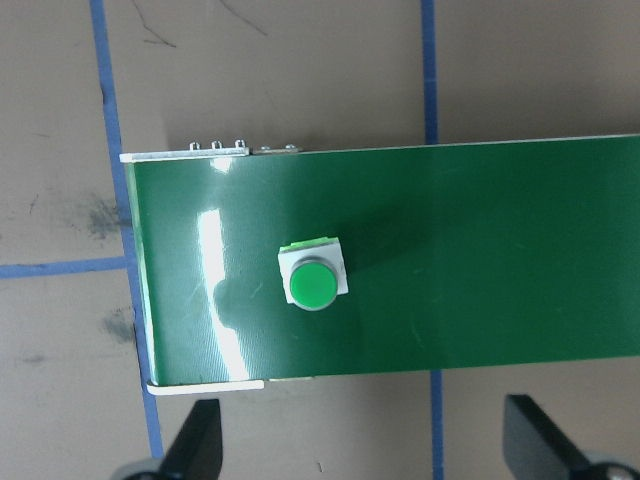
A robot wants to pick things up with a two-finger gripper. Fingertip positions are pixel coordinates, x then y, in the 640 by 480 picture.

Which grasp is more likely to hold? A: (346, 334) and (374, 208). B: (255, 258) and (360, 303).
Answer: B

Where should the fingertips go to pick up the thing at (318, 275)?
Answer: [[265, 277], [361, 261]]

